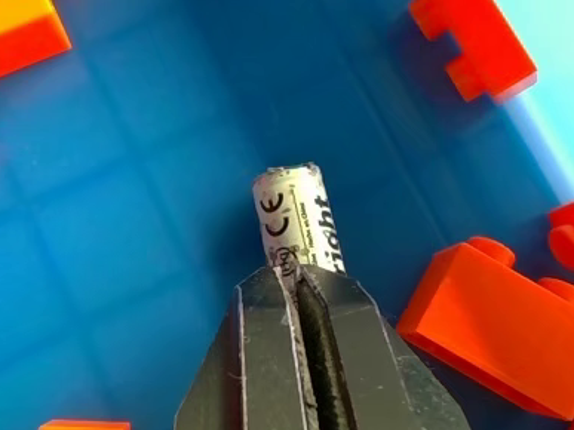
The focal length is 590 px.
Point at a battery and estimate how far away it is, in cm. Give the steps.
Pixel: (298, 233)
Endpoints: (260, 229), (331, 216)
Apparent size = sqrt((331 - 260)^2 + (229 - 216)^2) = 72 px
True size: about 1.4 cm
Distance = focal length * true size / apparent size = 590 * 1.4 / 72 = 11.5 cm
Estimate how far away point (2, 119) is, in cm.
12.3
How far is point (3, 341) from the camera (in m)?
0.115
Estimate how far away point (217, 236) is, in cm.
12.1
